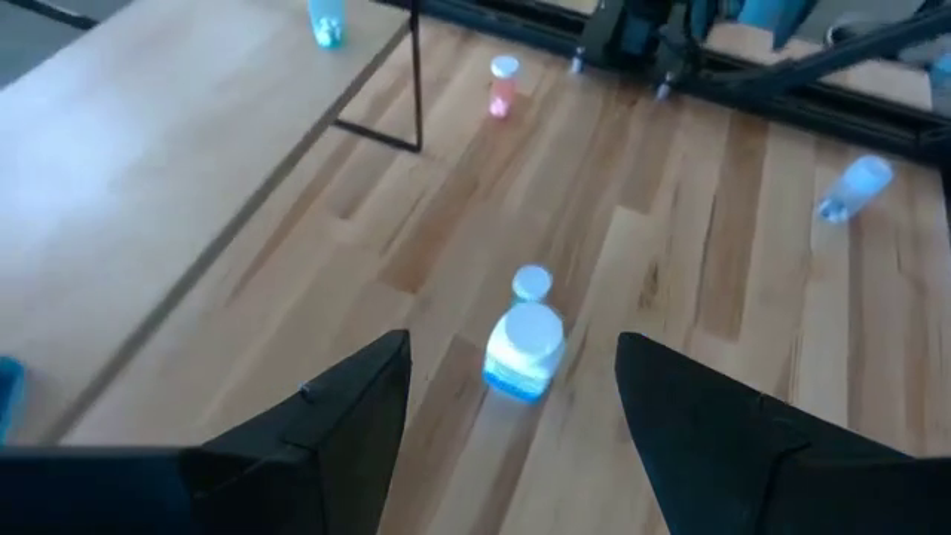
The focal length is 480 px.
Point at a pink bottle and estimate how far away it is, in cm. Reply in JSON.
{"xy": [502, 61], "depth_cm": 48.7}
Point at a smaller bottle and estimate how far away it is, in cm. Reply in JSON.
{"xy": [867, 177], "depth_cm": 43.5}
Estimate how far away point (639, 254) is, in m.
0.445
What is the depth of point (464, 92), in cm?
55.0
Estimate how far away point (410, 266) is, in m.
0.425
